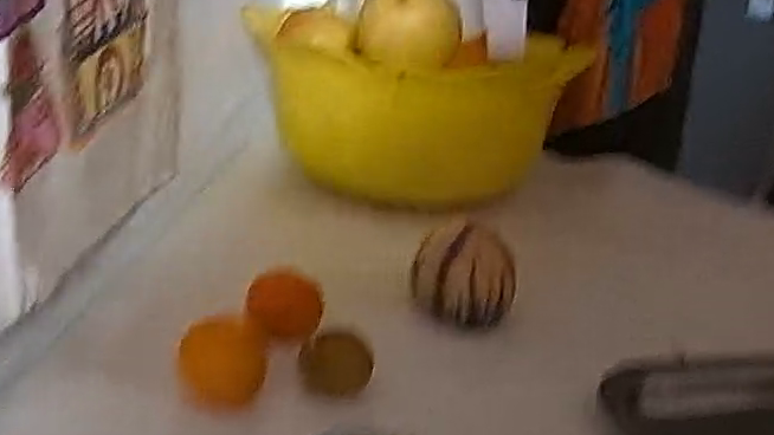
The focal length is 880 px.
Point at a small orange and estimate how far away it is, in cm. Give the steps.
Position in the image: (225, 349)
Endpoints: (221, 316), (221, 407)
Size in the image = 407 − 316 = 91 px
Physical size ≈ 3.4 cm
Depth = focal length × physical size / size in the image = 880 × 3.4 / 91 = 32.9 cm
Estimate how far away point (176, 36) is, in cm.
43.7
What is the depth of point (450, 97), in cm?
44.9
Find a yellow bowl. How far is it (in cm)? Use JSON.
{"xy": [375, 130], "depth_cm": 47.4}
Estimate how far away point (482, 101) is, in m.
0.455
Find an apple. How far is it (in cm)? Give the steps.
Position in the image: (408, 24)
Endpoints: (359, 12), (460, 37)
Size in the image = √((460 − 359)² + (37 − 12)²) = 104 px
Physical size ≈ 5.3 cm
Depth = focal length × physical size / size in the image = 880 × 5.3 / 104 = 44.8 cm
